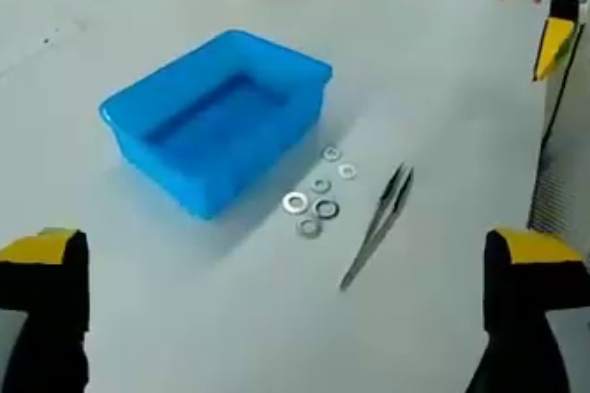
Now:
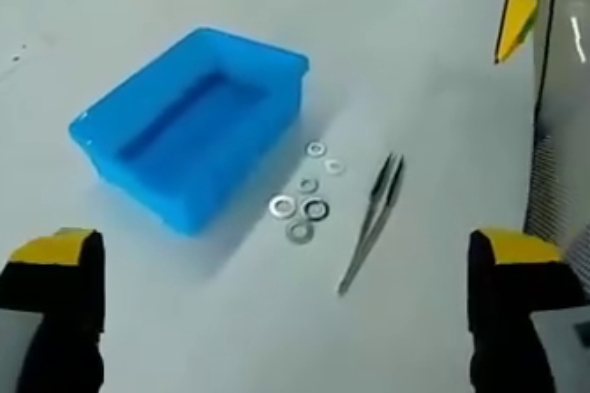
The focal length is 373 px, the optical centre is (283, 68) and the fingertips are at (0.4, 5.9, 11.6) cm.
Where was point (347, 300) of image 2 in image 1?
[348, 296]
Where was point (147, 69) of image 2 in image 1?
[176, 63]
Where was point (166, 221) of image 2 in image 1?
[183, 204]
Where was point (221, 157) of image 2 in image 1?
[242, 152]
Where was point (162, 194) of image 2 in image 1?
[182, 180]
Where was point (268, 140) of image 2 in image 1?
[288, 140]
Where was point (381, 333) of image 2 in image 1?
[378, 330]
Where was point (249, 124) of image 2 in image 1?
[271, 123]
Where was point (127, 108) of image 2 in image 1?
[154, 97]
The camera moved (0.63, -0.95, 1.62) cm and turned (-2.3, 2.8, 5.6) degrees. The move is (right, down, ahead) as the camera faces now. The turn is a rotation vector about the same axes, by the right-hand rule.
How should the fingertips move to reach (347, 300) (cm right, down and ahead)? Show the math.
Match in image 1: (348, 296)
Lens distortion: too large to triangulate
Depth by eye ≈ 19.2 cm
Right of the camera ≈ 3.9 cm
Down from the camera ≈ 14.1 cm
From the fingertips = (right, down, depth) - fingertips = (3.9, 14.1, 19.2) - (0.4, 5.9, 11.6) = (3.5, 8.2, 7.6) cm
Between the fingers? no
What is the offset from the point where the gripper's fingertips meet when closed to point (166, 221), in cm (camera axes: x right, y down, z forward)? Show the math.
Match in image 1: (183, 204)
Lens distortion: too large to triangulate
Depth by eye ≈ 23.4 cm
Right of the camera ≈ -8.1 cm
Down from the camera ≈ 10.6 cm
From the fingertips = (right, down, depth) - fingertips = (-8.1, 10.6, 23.4) - (0.4, 5.9, 11.6) = (-8.5, 4.7, 11.8) cm
Between the fingers? no
